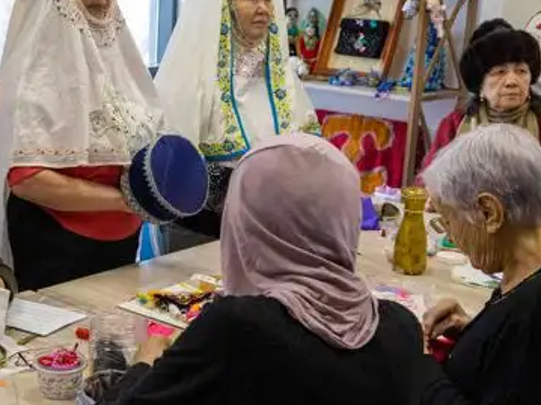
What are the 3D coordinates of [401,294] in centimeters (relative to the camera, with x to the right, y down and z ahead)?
(30, 21, 212)

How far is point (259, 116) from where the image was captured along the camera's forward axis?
264cm

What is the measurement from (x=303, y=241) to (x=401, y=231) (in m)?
1.11

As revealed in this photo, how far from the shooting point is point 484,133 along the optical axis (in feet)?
5.32

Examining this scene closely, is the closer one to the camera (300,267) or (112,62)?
(300,267)

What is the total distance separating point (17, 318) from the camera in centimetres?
186

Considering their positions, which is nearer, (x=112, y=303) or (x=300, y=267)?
(x=300, y=267)

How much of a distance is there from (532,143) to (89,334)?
86 centimetres

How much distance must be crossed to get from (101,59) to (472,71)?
137 cm

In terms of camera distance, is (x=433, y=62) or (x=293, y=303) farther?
(x=433, y=62)

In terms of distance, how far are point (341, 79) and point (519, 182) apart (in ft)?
7.69

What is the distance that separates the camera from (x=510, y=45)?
3.01 meters

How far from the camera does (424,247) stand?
2.29 metres

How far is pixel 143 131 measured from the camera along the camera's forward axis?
2292 mm

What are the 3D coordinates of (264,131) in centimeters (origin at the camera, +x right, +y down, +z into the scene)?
(-2, -20, 264)

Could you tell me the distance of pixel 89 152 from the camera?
7.08 ft

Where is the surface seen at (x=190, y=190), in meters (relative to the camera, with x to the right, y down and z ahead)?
(-0.18, -0.03, 2.07)

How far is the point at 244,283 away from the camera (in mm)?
1261

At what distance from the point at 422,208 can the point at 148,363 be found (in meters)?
1.08

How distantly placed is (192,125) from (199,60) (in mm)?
183

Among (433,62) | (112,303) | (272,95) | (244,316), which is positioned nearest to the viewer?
(244,316)

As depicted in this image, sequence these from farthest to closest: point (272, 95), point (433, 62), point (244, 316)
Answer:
point (433, 62), point (272, 95), point (244, 316)

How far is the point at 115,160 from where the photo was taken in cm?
220
